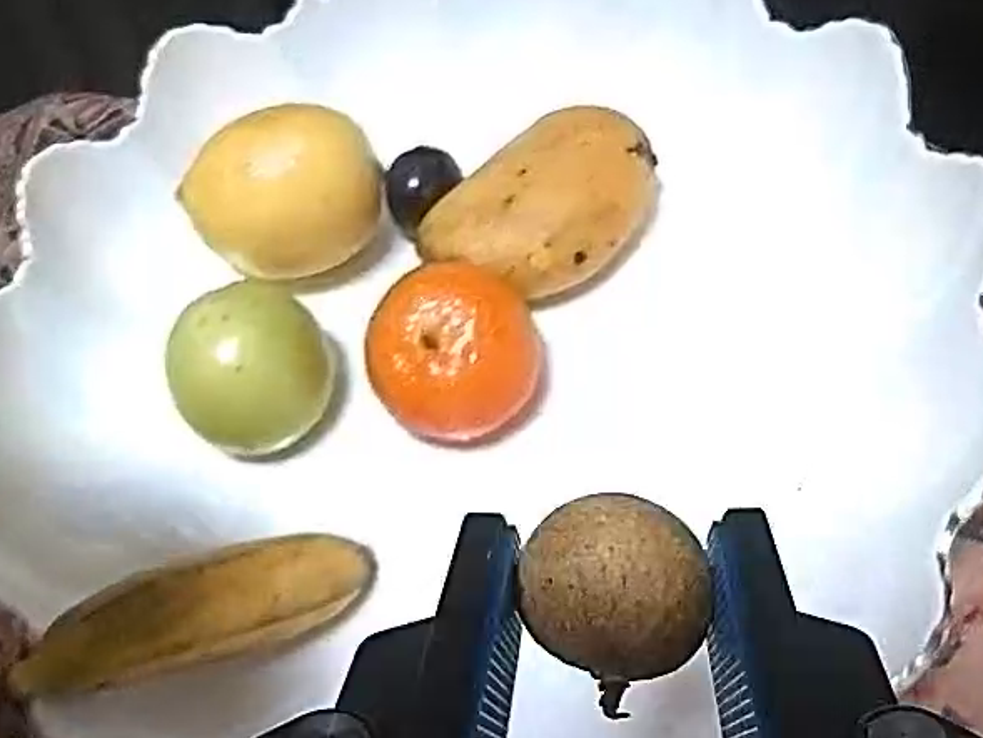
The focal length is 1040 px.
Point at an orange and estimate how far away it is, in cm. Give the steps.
Location: (449, 346)
Opposite edges: (402, 276), (503, 428)
Size in pixels = √((503 − 402)² + (428 − 276)²) = 182 px
True size ≈ 4.8 cm
Depth = focal length × true size / size in pixels = 1040 × 4.8 / 182 = 27.4 cm
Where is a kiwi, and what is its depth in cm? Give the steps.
Location: (616, 595)
Opposite edges: (549, 516), (684, 662)
Size in pixels = √((684 − 549)² + (662 − 516)²) = 199 px
True size ≈ 2.2 cm
Depth = focal length × true size / size in pixels = 1040 × 2.2 / 199 = 11.5 cm
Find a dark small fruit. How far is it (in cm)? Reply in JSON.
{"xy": [423, 172], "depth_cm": 31.5}
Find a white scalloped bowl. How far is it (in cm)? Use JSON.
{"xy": [793, 346], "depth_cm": 28.8}
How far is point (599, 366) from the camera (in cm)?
30.0
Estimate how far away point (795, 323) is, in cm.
29.1
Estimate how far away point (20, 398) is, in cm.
25.5
